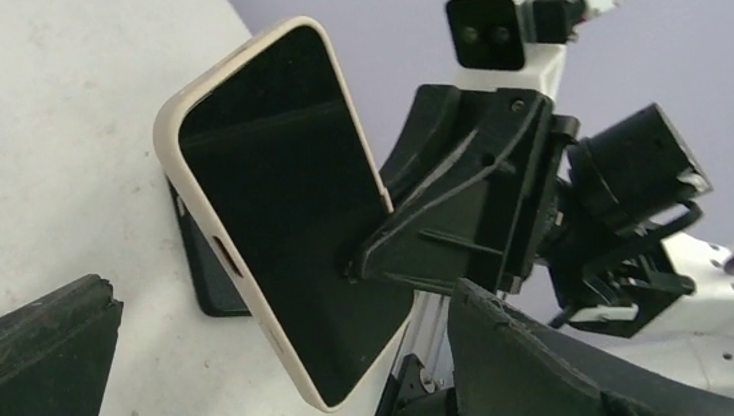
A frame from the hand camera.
1. the camera and the phone seen at (282, 227) less than 5 inches apart? (yes/no)
No
2. Could you estimate how far the spot at pixel (140, 114) is from the camera? I need it in inches. A rough figure will do. Just the number.
19
3. Checking: how far is the spot at pixel (508, 193) from my camera right now? I need it in inches. A rough figure will do. Just the number.
11
4. Camera distance of the spot at pixel (56, 128)? I need it in inches. A rough figure will do. Just the number.
16
5. Where along the depth axis is the spot at pixel (629, 170), counting from the camera? I need it in inches. A rough figure will do. Just the number.
13
6. I want to know how far the spot at pixel (595, 290) is from the camera. I need it in inches. A rough figure will do. Just the number.
14
